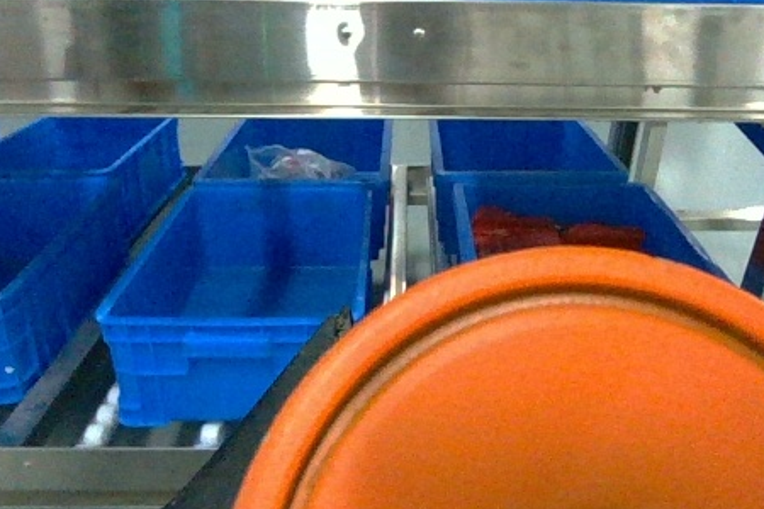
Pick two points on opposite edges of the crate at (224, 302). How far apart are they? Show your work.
Physical size ≈ 32.0 cm
Opposite edges: (102, 305), (367, 299)
Apparent size = √((367 - 102)² + (305 - 299)²) = 265 px
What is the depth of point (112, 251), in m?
1.205
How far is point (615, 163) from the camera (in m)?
1.269
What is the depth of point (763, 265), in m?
0.857
